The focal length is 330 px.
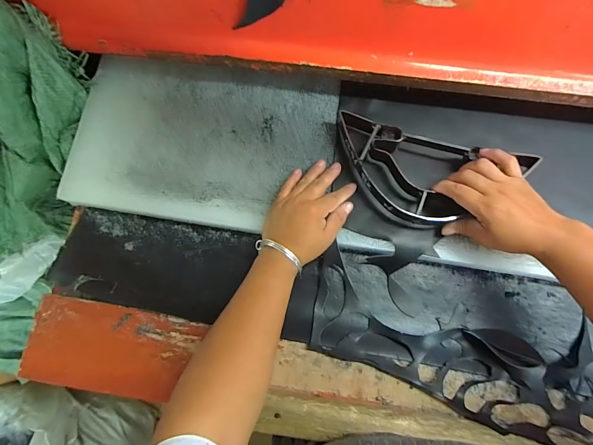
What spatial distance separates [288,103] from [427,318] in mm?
372

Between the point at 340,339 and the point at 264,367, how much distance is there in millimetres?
123

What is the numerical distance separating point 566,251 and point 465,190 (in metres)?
0.119

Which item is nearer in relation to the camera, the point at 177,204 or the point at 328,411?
the point at 328,411

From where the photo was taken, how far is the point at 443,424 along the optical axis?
1.279ft

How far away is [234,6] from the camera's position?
39.3 cm

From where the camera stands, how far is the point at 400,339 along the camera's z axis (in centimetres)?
43.6

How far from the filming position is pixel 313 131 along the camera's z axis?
19.31 inches

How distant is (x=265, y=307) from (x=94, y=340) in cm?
25.0

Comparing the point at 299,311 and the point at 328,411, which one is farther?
the point at 299,311

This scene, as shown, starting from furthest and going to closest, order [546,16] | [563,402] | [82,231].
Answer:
[82,231] > [563,402] > [546,16]

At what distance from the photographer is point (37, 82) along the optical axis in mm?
451

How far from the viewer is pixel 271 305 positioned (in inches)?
15.25

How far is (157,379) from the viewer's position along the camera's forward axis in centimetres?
44.4

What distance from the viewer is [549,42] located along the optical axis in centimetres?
36.2

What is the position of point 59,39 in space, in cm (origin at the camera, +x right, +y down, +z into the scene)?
(-32.6, -25.3, 47.9)

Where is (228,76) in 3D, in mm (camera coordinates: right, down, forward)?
(-103, -223, 516)

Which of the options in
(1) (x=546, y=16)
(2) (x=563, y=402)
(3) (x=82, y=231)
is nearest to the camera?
(1) (x=546, y=16)

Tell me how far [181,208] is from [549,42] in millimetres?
499

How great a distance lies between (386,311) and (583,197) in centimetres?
31.8

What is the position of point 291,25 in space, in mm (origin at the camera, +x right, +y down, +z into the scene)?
(-6, -249, 420)

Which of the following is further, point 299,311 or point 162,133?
point 162,133

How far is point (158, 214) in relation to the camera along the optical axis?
47.9cm
